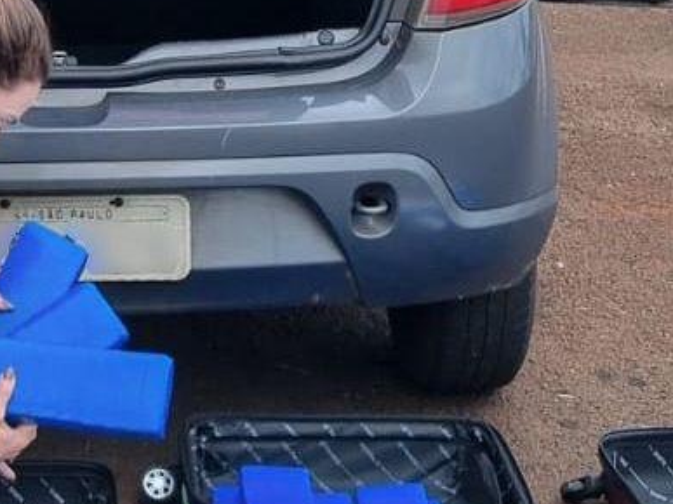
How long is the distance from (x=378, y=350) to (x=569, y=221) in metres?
1.16

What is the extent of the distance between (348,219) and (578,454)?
899 millimetres

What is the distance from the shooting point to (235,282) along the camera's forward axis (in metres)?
3.30

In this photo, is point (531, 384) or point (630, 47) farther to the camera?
point (630, 47)

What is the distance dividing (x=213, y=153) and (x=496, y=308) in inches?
34.9

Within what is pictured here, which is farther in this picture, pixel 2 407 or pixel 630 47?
pixel 630 47

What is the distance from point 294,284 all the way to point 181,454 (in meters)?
0.48

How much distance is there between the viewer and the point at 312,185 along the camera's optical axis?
128 inches

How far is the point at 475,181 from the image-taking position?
11.1 ft

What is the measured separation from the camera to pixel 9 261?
3.00m

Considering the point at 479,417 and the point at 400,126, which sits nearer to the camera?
the point at 400,126

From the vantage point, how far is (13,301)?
2960mm

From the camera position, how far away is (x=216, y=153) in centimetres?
322

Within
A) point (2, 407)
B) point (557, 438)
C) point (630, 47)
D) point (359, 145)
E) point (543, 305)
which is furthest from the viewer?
point (630, 47)

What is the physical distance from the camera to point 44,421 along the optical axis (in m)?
2.76

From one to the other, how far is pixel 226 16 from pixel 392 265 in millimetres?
1436

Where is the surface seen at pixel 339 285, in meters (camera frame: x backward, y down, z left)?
(-3.36, 0.07, -0.01)

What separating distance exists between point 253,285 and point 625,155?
2.83 metres

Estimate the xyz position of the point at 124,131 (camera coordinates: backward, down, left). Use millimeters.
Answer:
(-3195, -223, 389)

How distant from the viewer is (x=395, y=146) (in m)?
3.29

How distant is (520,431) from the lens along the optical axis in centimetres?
394

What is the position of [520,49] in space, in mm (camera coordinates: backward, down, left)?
(-3442, -385, -347)

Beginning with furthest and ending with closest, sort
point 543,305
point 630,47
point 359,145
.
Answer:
point 630,47, point 543,305, point 359,145
